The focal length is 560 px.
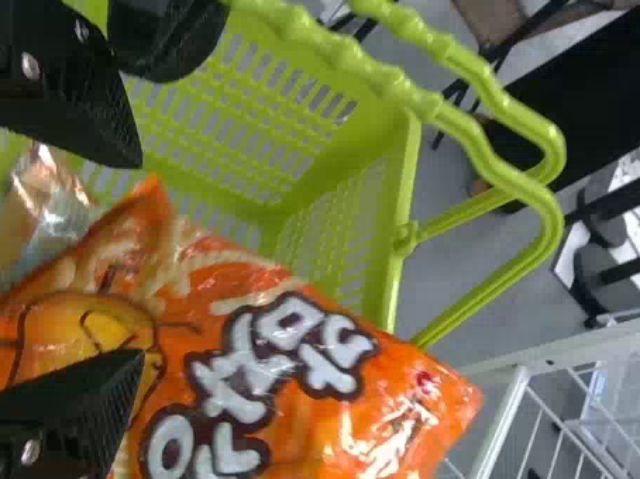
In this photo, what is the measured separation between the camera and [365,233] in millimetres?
384

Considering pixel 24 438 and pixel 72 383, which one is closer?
pixel 24 438

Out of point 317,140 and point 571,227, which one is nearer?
point 317,140

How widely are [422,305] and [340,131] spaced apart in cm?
140.0

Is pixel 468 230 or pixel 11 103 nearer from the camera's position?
pixel 11 103

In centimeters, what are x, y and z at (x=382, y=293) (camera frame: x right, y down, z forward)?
(3.8, 3.3, 33.6)

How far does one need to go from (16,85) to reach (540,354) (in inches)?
14.28

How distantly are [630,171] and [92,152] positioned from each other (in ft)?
10.225

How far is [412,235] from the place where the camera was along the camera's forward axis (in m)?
0.336

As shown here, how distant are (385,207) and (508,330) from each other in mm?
1694

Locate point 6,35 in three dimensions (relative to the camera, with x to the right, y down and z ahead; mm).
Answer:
(-61, -40, 111)

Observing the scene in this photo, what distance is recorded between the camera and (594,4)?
4.752 ft

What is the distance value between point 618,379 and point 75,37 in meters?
2.225

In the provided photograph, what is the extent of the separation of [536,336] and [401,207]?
5.935 feet

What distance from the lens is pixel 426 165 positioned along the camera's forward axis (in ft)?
6.493

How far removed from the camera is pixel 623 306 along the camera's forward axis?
88.36 inches

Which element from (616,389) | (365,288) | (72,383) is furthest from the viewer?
(616,389)

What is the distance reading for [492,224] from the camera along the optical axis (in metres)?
2.081

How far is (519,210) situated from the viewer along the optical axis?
2197mm

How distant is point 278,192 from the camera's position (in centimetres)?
49.9

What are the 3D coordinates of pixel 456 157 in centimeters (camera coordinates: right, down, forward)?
(50.9, -30.8, 207.0)

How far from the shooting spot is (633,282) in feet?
7.778

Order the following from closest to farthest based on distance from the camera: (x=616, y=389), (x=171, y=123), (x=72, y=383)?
(x=72, y=383)
(x=171, y=123)
(x=616, y=389)
